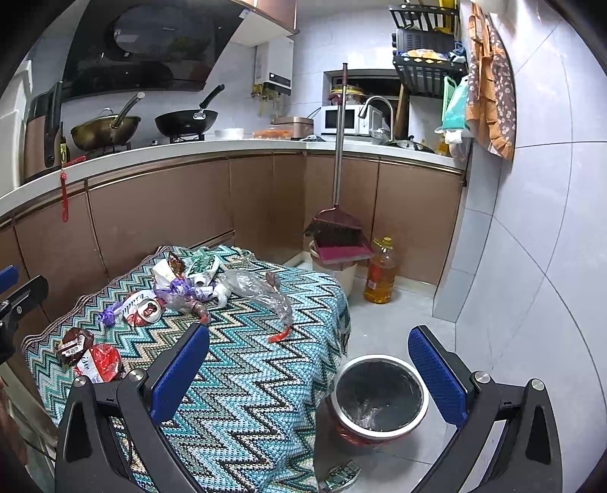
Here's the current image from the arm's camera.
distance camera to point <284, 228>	132.9 cm
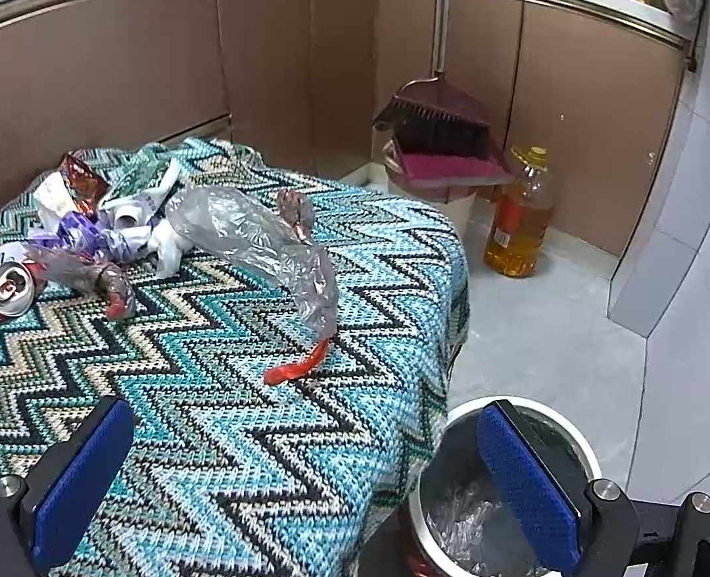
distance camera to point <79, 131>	51.1 cm
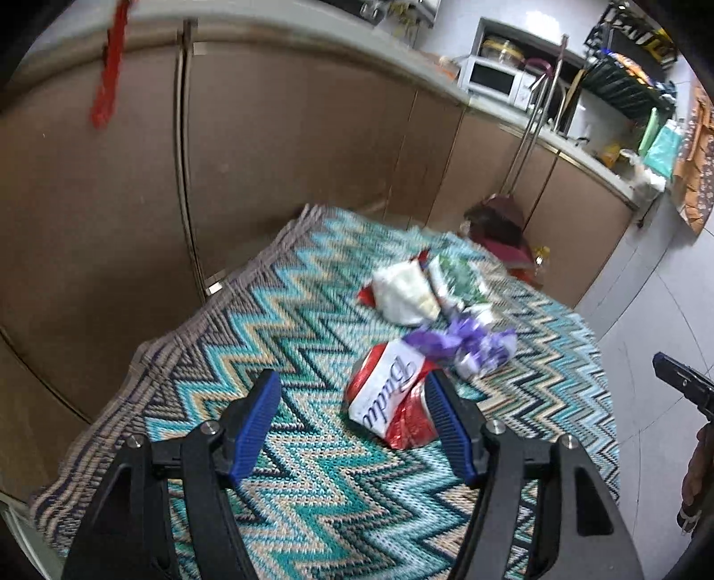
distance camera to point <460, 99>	77.5 cm
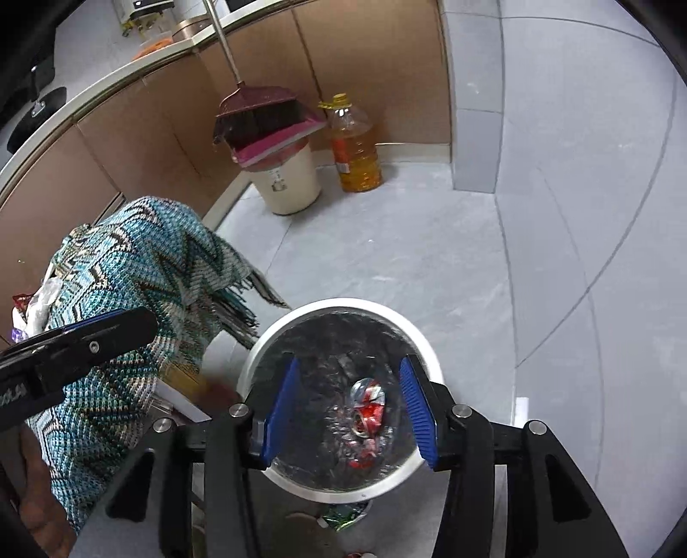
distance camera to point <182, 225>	24.2 cm
